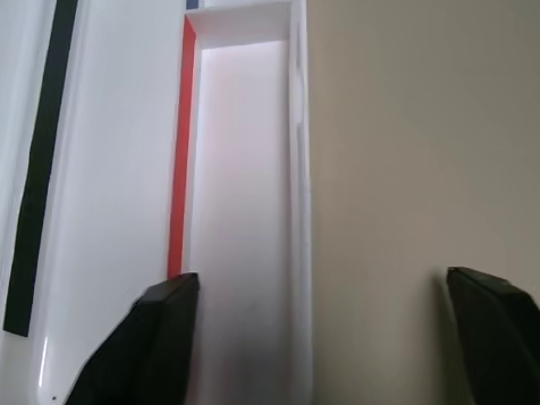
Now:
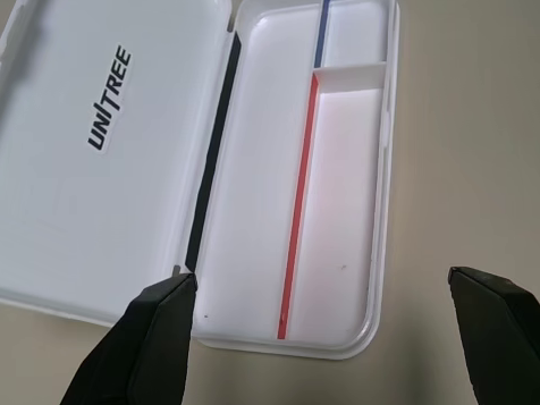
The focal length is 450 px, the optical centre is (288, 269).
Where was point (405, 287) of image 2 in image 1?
[343, 329]
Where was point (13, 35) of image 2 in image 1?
out of view
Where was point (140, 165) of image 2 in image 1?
out of view
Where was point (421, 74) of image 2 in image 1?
[339, 18]
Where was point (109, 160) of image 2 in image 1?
out of view
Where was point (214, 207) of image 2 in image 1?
[53, 227]
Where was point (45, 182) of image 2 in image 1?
out of view
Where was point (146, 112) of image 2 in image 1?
out of view
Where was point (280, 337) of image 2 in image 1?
out of view
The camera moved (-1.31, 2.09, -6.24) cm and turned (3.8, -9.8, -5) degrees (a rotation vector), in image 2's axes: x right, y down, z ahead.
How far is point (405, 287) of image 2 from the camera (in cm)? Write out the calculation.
Same point in image 1: (343, 329)
Lens distortion: small
With the camera's turn undone = (343, 329) rotated by (-3.8, 9.8, 5) degrees = (418, 371)
Shift in y = 371 - 287 = 84 px
Pixels from centre = 371 - 269 = 102 px
Depth = (focal length · move down - pixels from centre · move ahead) / shift = (450 · 2.09 - 102 · (-6.24)) / 84 = (940.5 - (-636.48)) / 84 = 1576.98 / 84 = 18.8 cm
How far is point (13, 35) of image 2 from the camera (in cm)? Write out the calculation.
Same point in image 1: out of view, so can't triangulate
Depth by eye ≈ 16.7 cm
